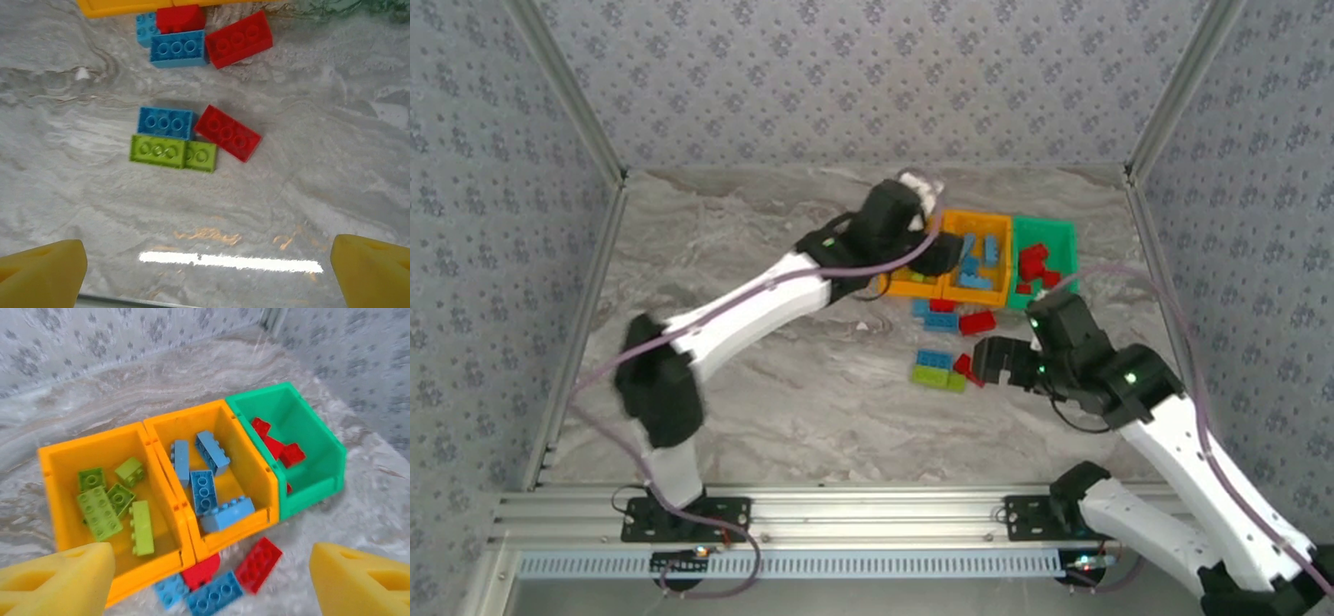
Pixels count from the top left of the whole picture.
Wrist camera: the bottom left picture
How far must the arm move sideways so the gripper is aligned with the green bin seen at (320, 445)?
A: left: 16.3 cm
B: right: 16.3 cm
B

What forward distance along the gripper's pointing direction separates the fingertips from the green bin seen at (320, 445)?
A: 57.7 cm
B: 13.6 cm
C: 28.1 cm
C

